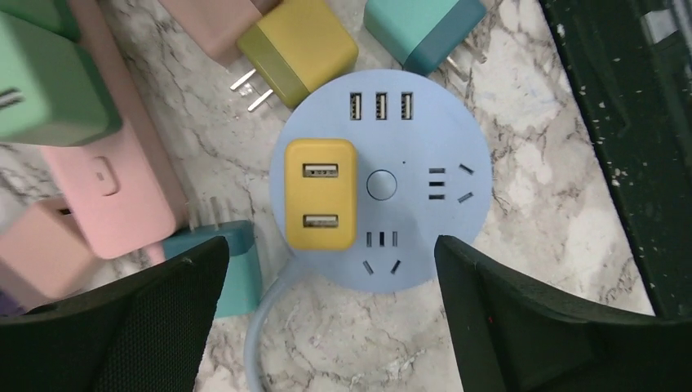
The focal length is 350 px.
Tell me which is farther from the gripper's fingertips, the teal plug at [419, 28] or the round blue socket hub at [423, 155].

teal plug

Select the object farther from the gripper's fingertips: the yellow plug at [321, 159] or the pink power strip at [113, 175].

pink power strip

